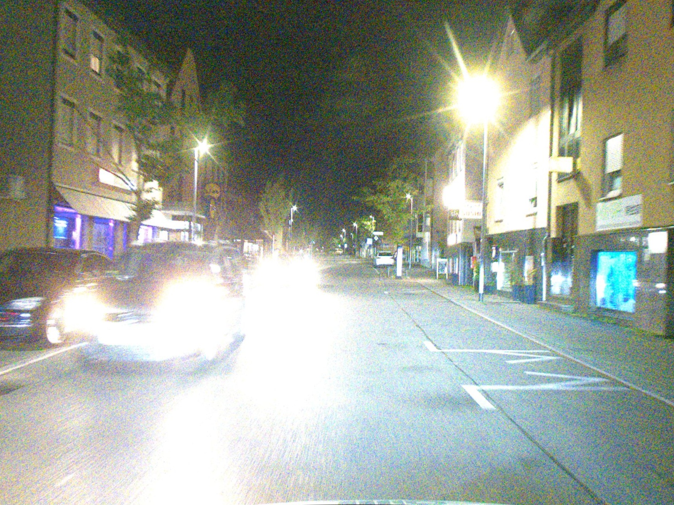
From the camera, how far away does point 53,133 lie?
2160 cm

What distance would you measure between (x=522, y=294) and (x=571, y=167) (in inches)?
191

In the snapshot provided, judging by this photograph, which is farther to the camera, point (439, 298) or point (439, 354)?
point (439, 298)

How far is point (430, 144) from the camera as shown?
183ft

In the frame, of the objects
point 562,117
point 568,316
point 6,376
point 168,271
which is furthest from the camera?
point 562,117

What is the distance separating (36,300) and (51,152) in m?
12.9

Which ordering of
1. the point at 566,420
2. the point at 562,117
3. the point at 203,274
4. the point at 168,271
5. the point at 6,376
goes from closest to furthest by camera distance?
the point at 566,420, the point at 6,376, the point at 203,274, the point at 168,271, the point at 562,117

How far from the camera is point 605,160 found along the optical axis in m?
16.4

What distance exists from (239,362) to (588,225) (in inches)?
442

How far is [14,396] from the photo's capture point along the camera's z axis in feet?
24.3

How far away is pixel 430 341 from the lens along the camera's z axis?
476 inches

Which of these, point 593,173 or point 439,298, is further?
point 439,298

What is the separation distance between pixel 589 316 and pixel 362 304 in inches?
268

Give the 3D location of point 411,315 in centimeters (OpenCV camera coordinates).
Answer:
(188, 152, 1708)

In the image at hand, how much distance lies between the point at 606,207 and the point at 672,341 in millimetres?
4675

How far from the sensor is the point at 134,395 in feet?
24.3

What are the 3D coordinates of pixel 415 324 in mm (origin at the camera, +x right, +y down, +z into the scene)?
(1729, 1511, 14854)

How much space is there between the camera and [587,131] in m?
17.5

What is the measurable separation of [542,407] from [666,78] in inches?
368

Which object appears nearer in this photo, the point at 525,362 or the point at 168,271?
the point at 525,362

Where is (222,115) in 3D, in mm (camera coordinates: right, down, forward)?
(-2715, -3088, 16173)

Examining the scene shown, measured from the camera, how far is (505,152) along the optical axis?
2513 cm

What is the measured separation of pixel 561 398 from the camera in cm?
734
